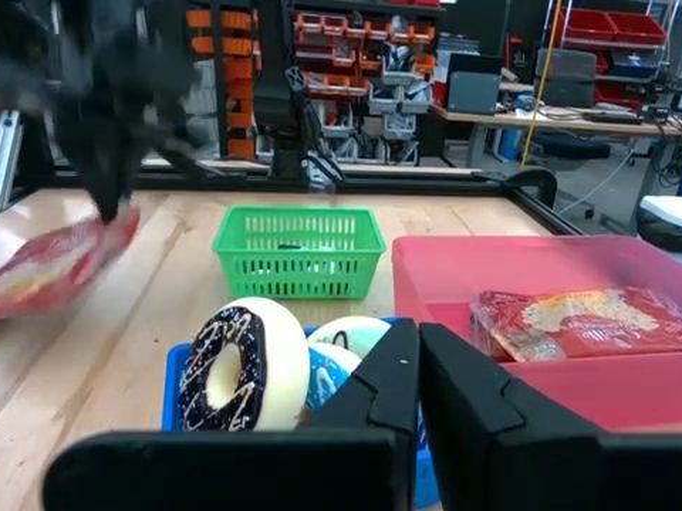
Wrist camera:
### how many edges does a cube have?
12 edges

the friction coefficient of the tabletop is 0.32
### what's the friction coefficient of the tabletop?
the tabletop's friction coefficient is 0.32.

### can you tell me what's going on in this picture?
a robot gripper is over a wooden table with toy donuts and colourful containers on it, while a blurry second arm seems to hold a red packet on the left.

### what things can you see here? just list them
toy donuts, green basket, blue bin, pink bin, red packets, robot arm, table, shelves

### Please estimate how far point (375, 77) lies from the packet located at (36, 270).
Roughly 2493 millimetres

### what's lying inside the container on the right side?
it's a shiny red packet with a pale, food-like picture on it.

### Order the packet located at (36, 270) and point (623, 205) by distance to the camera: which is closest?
The packet located at (36, 270)

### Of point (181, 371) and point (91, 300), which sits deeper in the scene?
Point (91, 300)

